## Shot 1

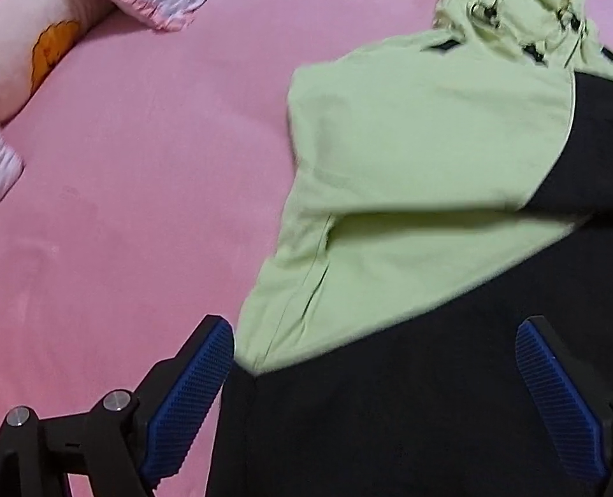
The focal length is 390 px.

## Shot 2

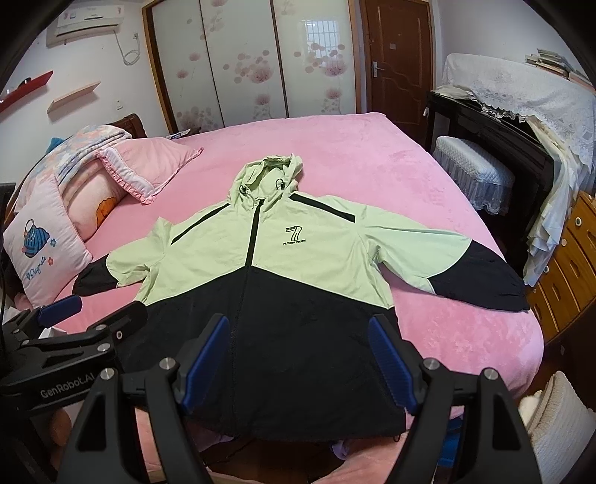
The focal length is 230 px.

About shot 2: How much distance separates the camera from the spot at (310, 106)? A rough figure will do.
1902 mm
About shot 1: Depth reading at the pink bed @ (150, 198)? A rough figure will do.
350 mm
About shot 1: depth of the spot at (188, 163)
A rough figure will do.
365 mm
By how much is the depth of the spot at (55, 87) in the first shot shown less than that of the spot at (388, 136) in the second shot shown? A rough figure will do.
410 mm
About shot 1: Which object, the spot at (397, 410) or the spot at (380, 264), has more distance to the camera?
The spot at (380, 264)
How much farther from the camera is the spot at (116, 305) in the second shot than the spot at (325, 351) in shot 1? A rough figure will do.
189 mm
